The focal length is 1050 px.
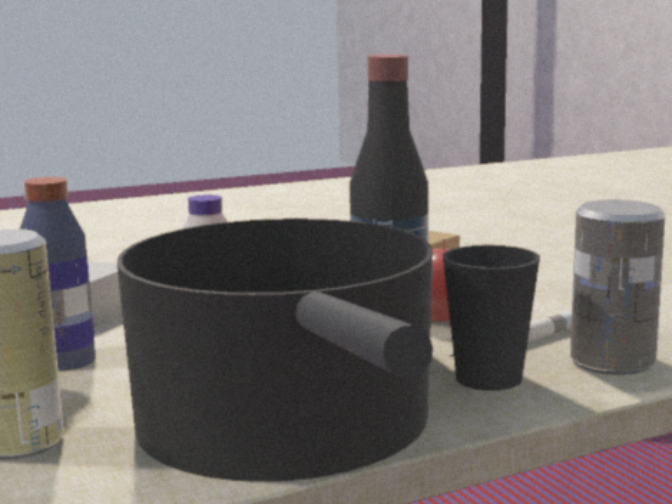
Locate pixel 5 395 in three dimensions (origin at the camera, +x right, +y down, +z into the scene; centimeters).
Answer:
(-19.6, 8.6, 64.5)

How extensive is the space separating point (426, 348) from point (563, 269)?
0.657 metres

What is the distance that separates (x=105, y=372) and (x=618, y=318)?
0.383m

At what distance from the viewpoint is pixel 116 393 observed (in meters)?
0.761

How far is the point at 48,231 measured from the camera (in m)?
0.785

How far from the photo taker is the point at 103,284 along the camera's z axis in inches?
36.14

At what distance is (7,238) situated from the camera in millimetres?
646

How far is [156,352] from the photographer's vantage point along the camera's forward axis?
623 millimetres

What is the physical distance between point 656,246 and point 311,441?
303mm

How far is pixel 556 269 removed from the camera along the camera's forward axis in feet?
3.469

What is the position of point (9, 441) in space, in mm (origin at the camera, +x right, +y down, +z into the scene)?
(-196, 115, 652)

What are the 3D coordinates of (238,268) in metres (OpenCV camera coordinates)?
(-0.071, 0.012, 0.777)

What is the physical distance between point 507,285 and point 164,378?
24.2 cm

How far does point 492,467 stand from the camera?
2.185ft

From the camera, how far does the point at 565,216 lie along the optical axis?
4.271 ft

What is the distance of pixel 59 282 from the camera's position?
2.598ft
